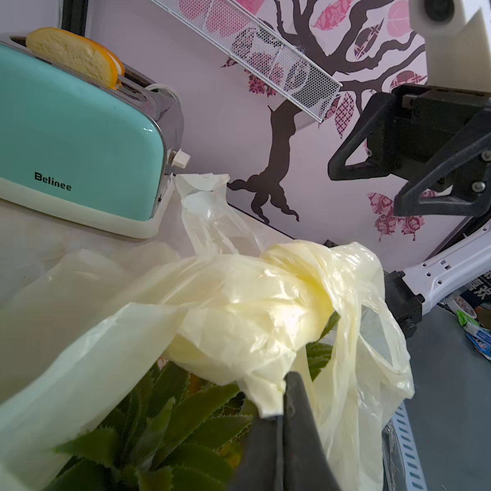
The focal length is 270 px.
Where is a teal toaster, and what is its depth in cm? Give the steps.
Pixel: (69, 147)
Endpoints: (36, 210), (75, 72)
Apparent span = √((75 - 36)² + (210 - 72)²) = 143 px
Physical span ≈ 18.4 cm
Depth = focal length × physical span / apparent span = 270 × 18.4 / 143 = 34.7 cm
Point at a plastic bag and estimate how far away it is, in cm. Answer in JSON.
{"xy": [230, 312], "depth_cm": 8.9}
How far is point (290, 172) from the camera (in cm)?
69.9
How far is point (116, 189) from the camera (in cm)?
39.3
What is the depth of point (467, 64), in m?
0.179
